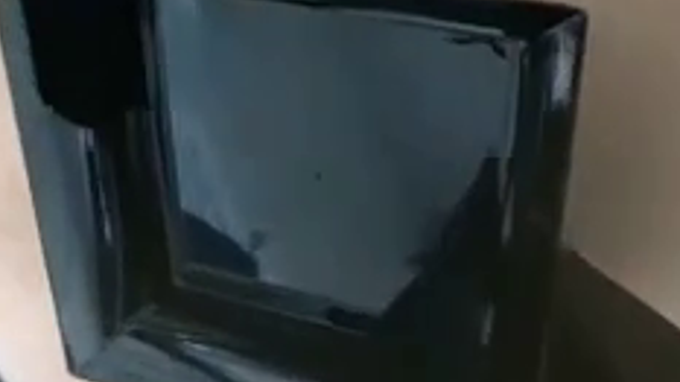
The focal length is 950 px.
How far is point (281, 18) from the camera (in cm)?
8.8
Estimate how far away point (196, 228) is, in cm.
10.4
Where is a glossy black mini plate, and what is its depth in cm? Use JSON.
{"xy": [299, 123], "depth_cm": 9.3}
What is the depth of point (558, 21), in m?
0.078
